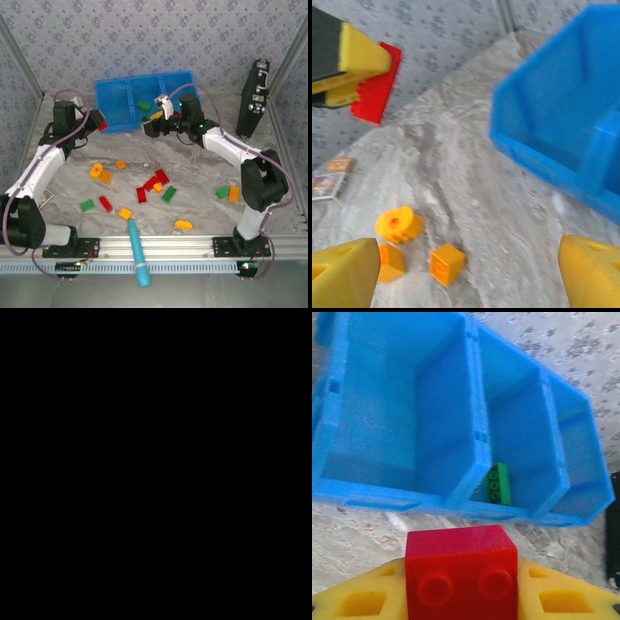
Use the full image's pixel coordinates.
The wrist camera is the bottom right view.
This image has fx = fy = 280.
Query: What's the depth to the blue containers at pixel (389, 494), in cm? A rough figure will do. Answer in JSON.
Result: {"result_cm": 27}
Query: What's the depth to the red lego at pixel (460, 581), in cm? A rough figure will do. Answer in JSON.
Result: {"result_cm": 7}
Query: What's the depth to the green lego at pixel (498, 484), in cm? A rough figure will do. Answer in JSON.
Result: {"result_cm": 41}
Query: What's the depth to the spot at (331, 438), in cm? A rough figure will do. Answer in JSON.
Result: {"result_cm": 20}
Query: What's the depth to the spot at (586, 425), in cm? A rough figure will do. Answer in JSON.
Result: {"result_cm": 52}
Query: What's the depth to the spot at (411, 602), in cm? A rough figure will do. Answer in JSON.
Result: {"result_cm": 6}
